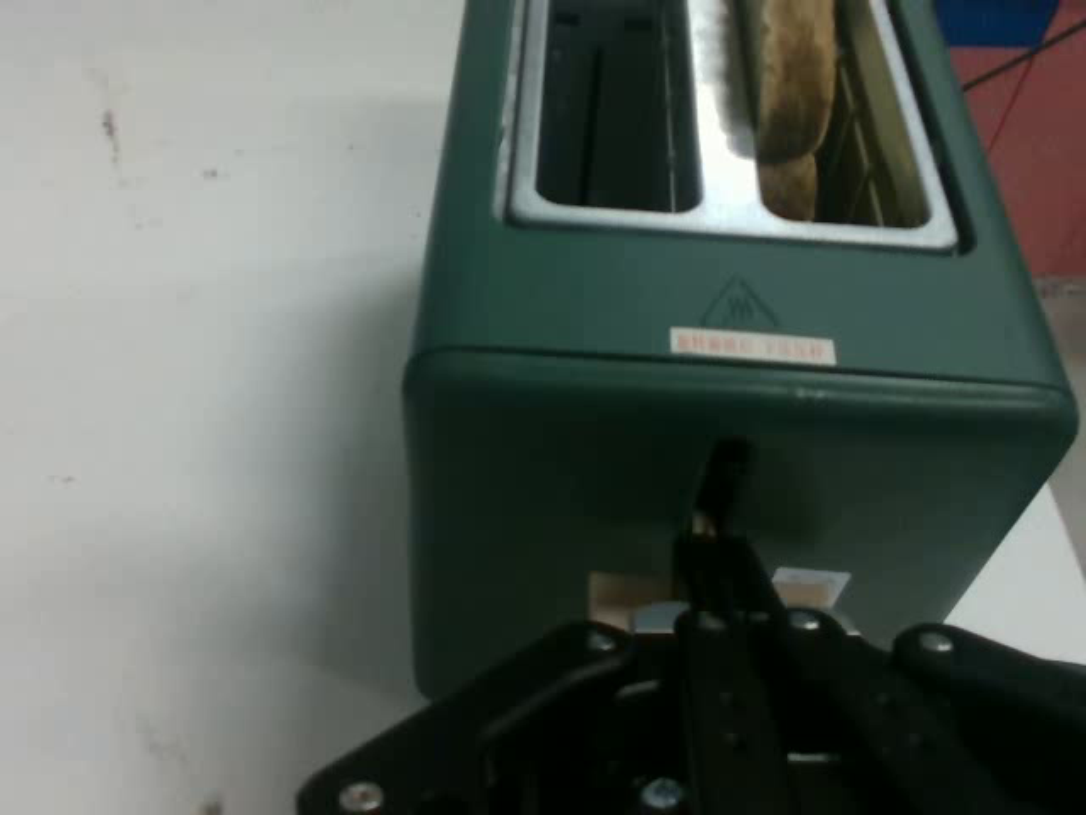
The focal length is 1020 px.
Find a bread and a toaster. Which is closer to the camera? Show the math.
Bread: at (788, 85), depth ≈ 23.0 cm
Toaster: at (560, 440), depth ≈ 19.3 cm
Depths: 19.3 < 23.0
Answer: toaster
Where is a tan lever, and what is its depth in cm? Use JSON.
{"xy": [813, 588], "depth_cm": 23.1}
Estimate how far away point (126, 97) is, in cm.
49.4
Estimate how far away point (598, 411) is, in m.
0.187
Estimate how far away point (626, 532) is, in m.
0.216
